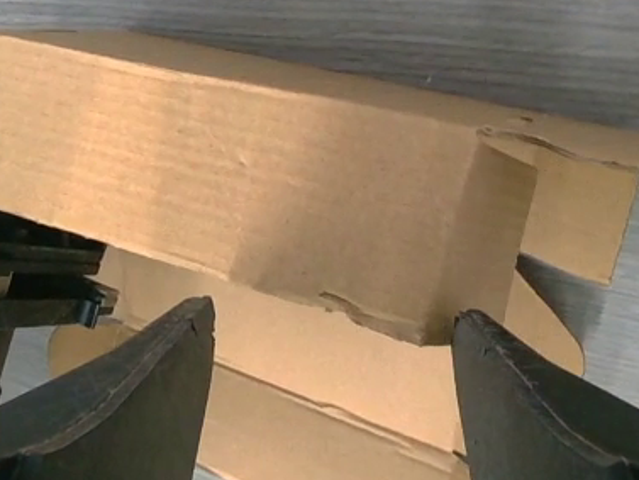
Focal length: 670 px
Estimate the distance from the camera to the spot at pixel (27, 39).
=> 19.0cm
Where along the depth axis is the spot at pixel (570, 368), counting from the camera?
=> 23.5cm
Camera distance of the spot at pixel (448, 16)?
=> 22.5cm
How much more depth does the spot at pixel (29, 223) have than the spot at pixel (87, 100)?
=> 6.2cm
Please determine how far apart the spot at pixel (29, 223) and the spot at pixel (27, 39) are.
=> 7.6cm
